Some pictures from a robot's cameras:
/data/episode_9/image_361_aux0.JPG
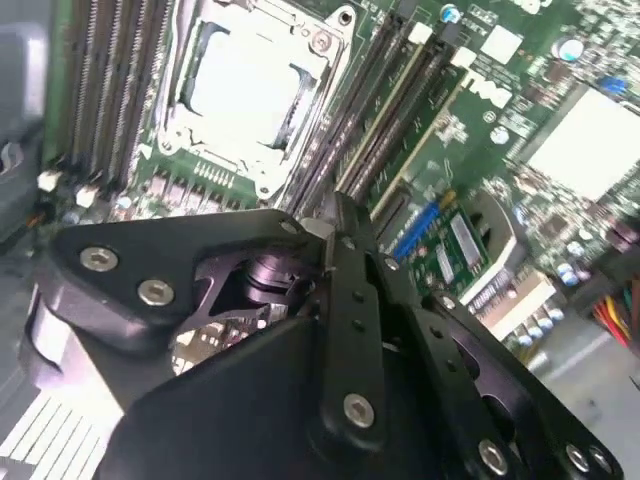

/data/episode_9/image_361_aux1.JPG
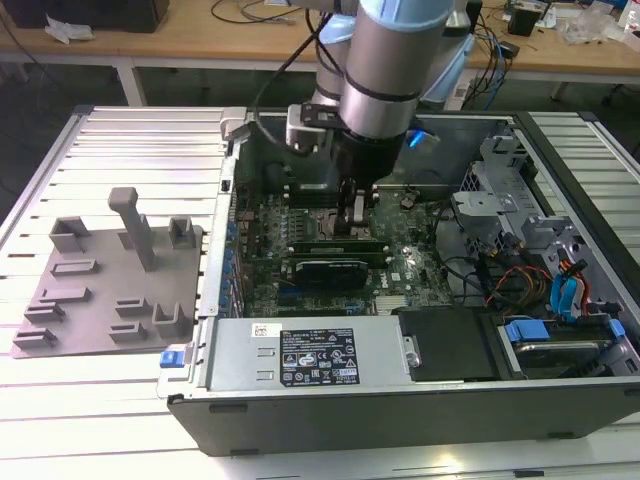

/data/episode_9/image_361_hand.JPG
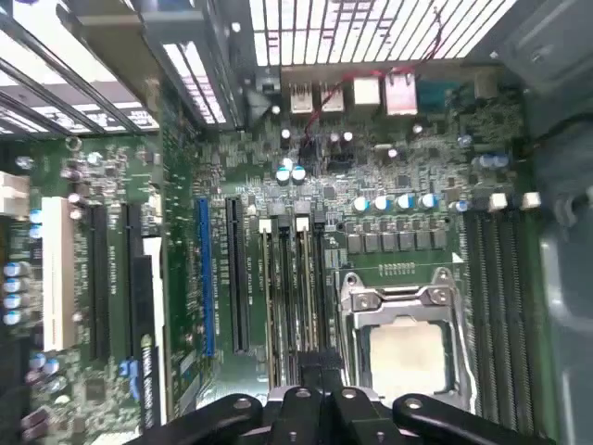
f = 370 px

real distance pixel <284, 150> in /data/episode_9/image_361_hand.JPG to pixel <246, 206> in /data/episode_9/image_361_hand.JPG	4.1 centimetres
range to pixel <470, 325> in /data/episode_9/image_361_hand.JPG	22.1 centimetres
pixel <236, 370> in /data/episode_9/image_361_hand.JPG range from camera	21.5 centimetres
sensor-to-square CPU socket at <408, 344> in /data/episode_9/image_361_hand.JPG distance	21.2 centimetres
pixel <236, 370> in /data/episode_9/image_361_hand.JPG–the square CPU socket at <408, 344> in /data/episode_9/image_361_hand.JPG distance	10.1 centimetres
